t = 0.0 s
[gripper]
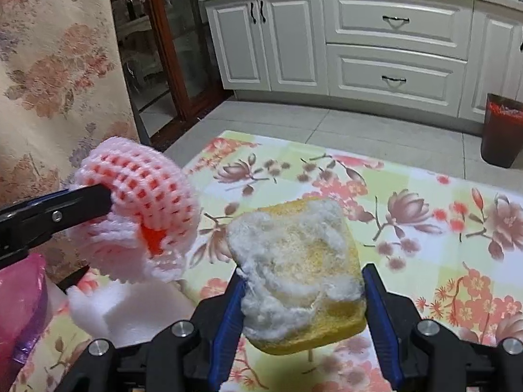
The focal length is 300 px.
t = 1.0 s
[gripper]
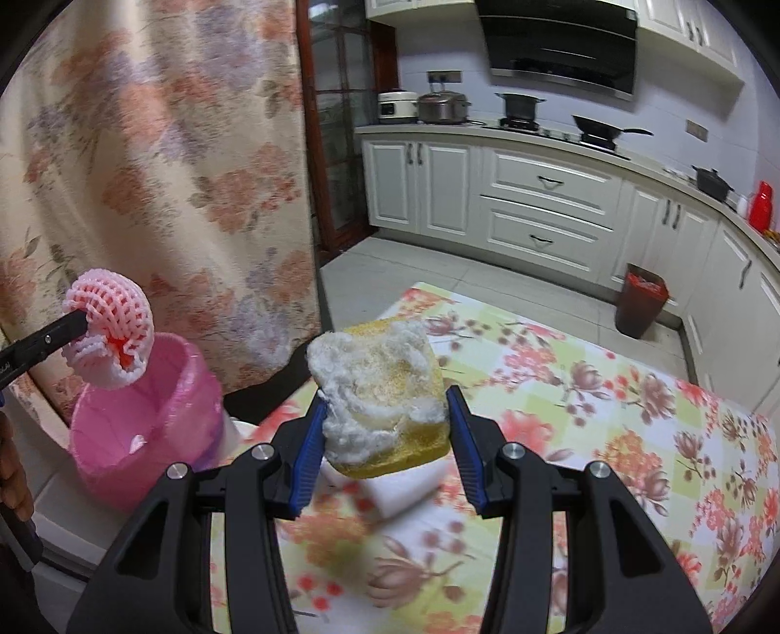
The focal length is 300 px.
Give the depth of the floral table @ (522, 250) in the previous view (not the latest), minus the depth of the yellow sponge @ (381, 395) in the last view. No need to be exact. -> 13 cm
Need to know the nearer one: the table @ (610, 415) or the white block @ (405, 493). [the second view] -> The white block
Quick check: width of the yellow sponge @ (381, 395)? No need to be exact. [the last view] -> 4 cm
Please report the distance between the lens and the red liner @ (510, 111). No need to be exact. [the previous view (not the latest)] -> 107 cm
